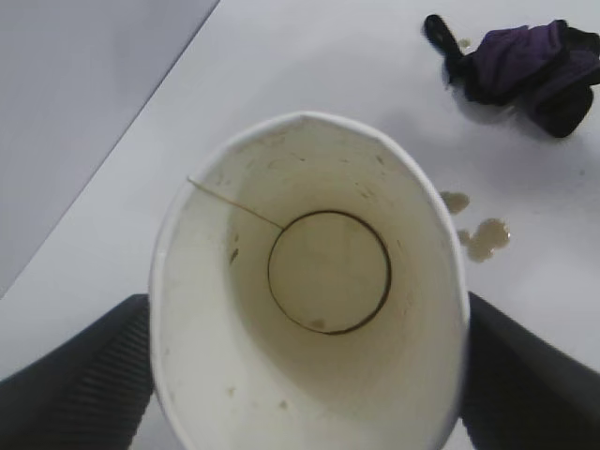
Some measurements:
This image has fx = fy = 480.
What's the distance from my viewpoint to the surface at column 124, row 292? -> 397 mm
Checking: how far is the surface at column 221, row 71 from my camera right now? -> 425 mm
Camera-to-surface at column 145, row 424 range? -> 360 mm
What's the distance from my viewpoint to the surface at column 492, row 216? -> 343 mm
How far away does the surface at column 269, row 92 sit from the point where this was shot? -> 410 mm
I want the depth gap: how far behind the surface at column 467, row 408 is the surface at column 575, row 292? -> 210 mm
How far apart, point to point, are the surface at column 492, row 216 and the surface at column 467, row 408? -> 255 mm
